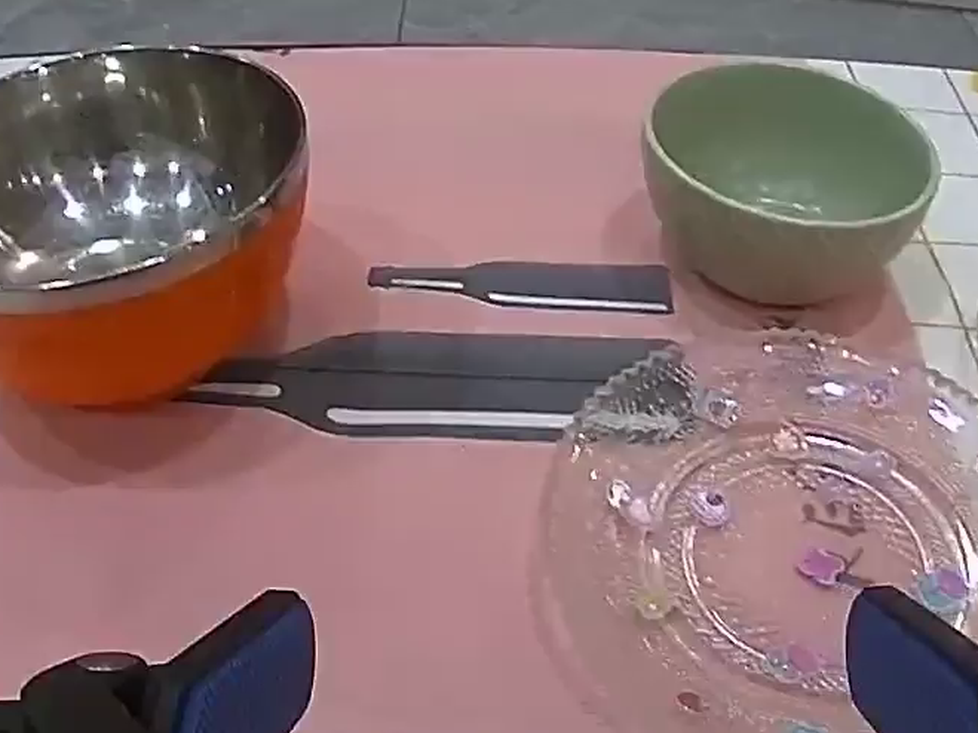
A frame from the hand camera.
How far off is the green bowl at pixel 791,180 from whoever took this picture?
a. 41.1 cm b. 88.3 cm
a. 41.1 cm

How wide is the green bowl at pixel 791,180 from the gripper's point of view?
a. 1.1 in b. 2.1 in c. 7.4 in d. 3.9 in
d. 3.9 in

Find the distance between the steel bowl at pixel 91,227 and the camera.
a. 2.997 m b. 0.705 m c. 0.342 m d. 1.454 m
c. 0.342 m

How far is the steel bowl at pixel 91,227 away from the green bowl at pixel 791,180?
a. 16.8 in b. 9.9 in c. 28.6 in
b. 9.9 in

